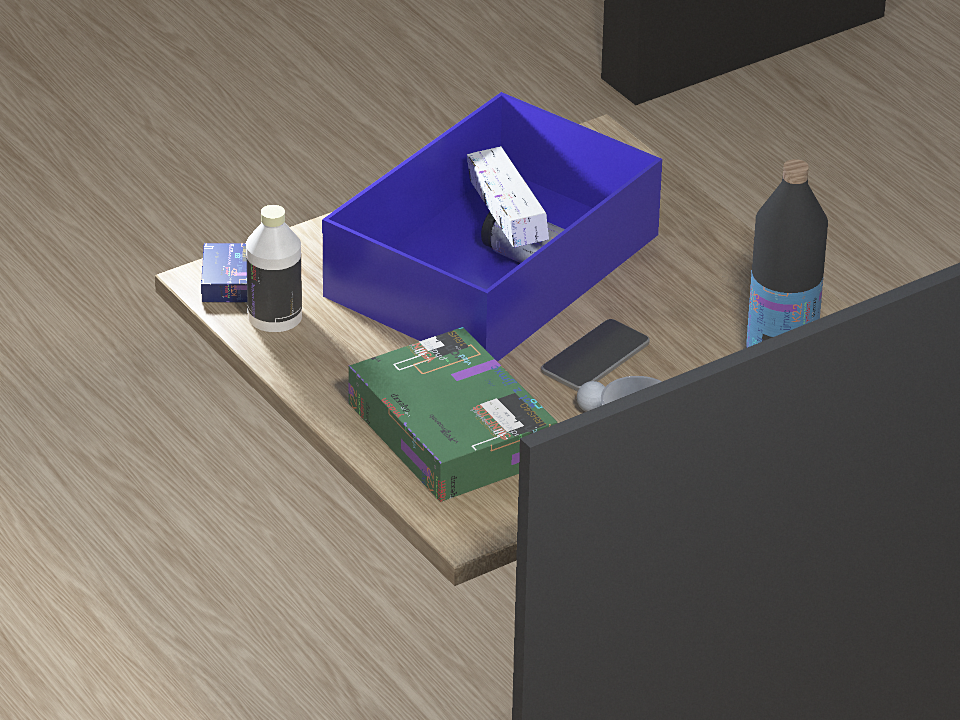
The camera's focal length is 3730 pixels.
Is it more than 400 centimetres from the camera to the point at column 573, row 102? Yep
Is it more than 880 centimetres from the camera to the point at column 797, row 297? Nope
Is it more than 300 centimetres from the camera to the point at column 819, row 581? Yep
